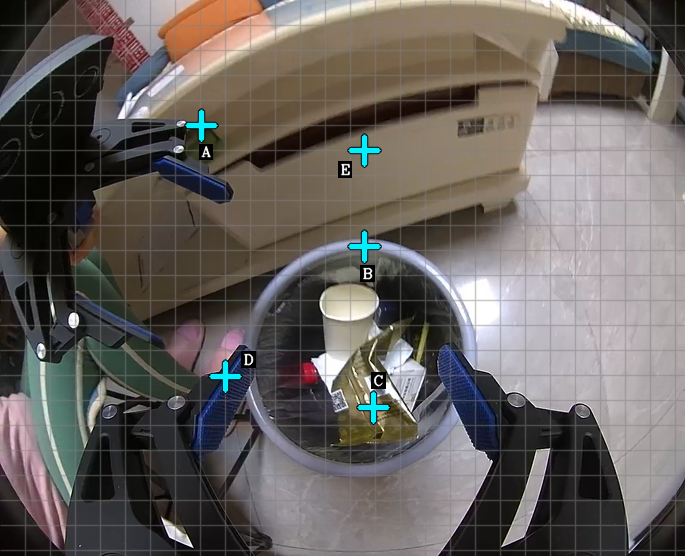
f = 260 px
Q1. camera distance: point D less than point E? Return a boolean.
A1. True

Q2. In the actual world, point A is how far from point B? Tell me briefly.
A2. ~291 mm

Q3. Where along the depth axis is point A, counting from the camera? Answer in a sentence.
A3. I'd say 285 mm.

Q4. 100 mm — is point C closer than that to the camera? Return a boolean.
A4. False

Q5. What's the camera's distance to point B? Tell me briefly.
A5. Close to 269 mm.

